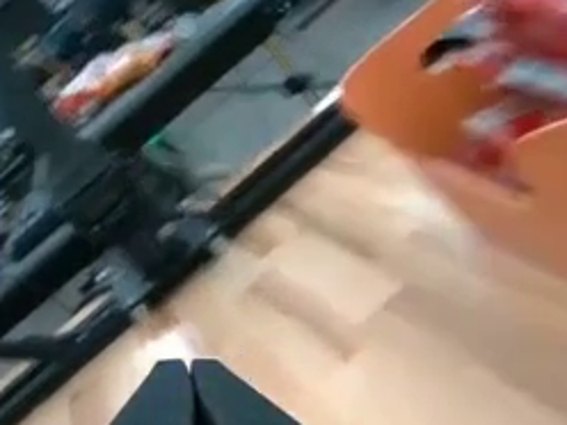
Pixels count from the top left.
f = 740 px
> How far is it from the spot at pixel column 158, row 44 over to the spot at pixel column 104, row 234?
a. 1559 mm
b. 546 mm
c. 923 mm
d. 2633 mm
b
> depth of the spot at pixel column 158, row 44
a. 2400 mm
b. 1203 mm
b
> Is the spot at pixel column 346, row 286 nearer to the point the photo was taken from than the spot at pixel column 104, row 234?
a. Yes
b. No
a
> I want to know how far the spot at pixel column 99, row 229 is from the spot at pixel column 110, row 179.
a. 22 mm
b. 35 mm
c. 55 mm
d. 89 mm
c
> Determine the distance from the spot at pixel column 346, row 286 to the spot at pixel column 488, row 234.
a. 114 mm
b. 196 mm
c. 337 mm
a
